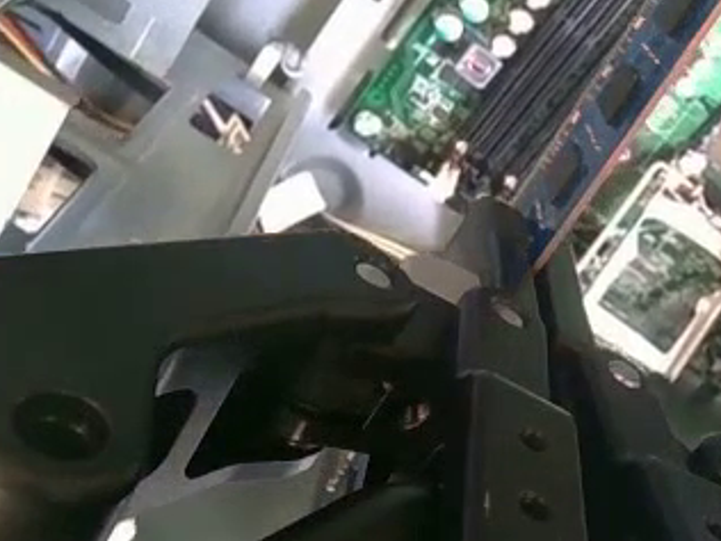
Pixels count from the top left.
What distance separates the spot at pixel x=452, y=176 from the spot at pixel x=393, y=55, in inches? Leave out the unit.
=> 1.7
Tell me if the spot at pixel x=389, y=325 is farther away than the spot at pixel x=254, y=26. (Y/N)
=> N
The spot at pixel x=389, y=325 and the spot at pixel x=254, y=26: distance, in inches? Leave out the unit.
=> 8.6
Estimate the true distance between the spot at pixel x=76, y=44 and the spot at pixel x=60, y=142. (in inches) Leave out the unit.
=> 4.6
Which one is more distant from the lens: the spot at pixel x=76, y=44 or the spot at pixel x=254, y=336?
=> spot at pixel x=76, y=44
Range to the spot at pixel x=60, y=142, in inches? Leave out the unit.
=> 7.9
